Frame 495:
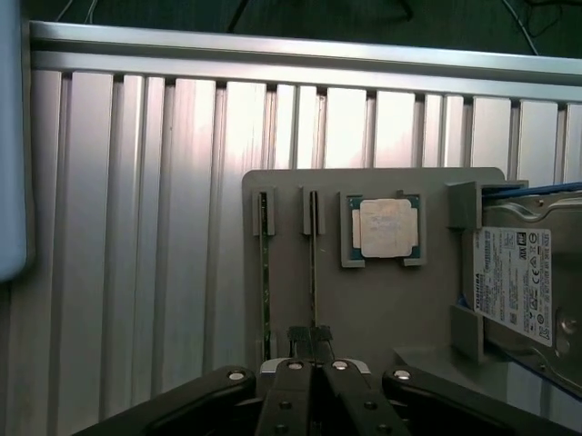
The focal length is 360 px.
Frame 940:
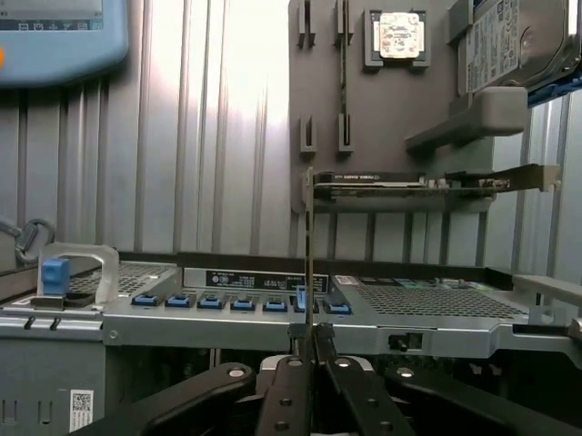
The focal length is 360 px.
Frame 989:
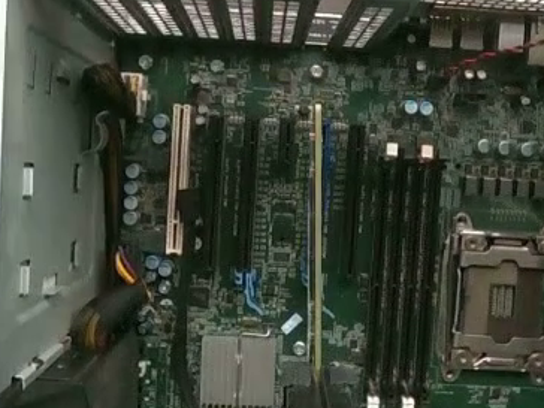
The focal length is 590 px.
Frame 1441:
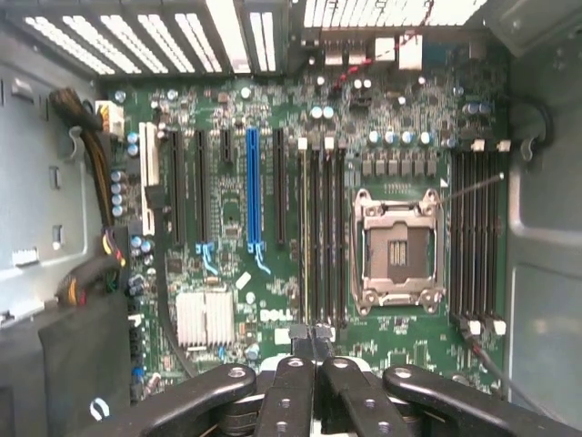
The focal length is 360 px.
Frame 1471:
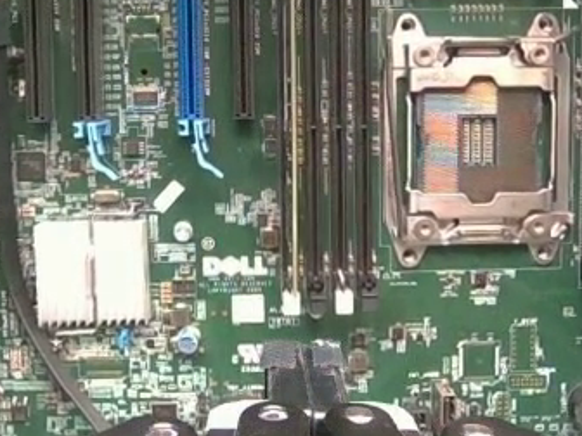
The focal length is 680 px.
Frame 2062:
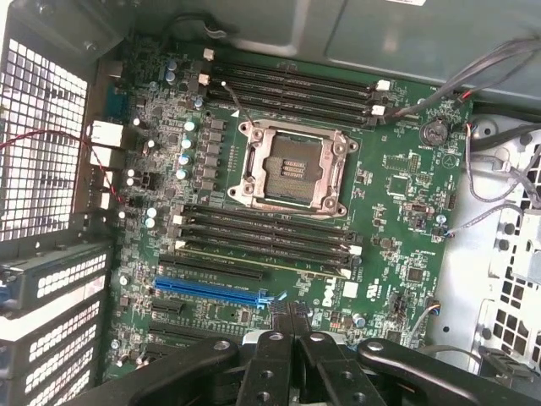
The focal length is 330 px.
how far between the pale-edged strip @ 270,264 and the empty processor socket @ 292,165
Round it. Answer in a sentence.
They're about 9 centimeters apart.
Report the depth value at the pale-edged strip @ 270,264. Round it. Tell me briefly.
29 centimeters or so.
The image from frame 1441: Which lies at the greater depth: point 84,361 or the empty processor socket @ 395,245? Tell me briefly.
Looks like the empty processor socket @ 395,245.
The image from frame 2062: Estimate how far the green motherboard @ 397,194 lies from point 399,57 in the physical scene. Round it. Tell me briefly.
Best guess: 11 centimeters.
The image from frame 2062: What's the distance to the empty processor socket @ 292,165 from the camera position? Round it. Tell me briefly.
29 centimeters or so.
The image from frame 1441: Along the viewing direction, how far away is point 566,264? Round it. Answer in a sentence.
It's roughly 24 centimeters from the lens.
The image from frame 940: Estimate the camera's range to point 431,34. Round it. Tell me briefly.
Looks like 36 centimeters.
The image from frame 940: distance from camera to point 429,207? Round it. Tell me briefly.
Looks like 37 centimeters.
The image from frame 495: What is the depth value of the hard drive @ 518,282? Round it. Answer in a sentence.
That's 21 centimeters.
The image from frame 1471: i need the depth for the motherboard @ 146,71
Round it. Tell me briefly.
Estimated at 27 centimeters.
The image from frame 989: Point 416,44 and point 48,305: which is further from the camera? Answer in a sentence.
Point 416,44 lies farther out.
